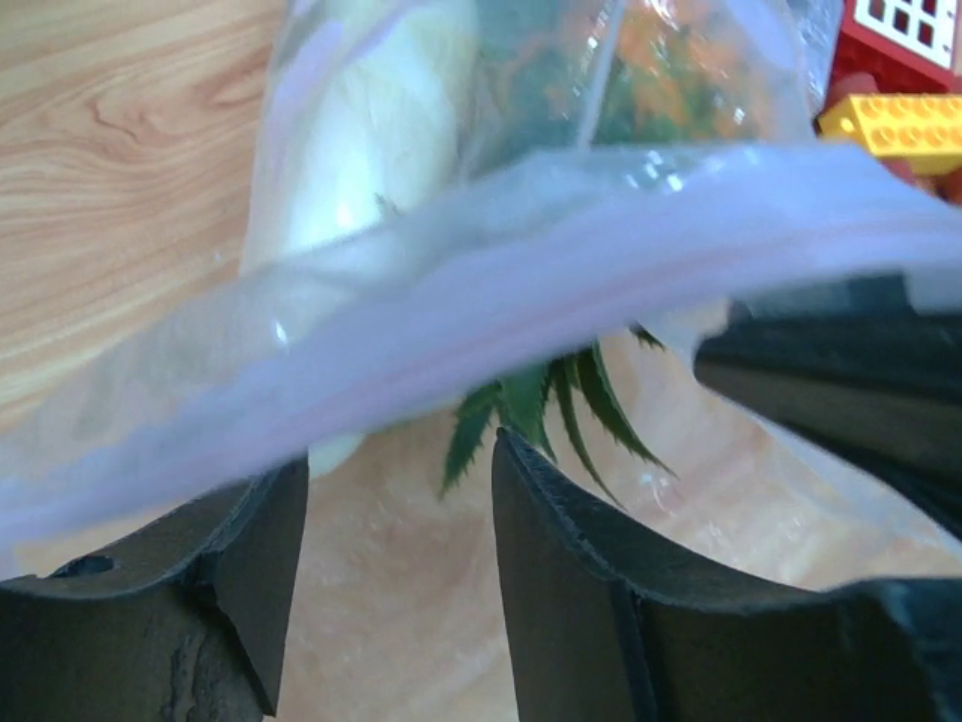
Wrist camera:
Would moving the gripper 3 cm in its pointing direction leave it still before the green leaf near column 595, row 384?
yes

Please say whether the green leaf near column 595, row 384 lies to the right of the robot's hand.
yes

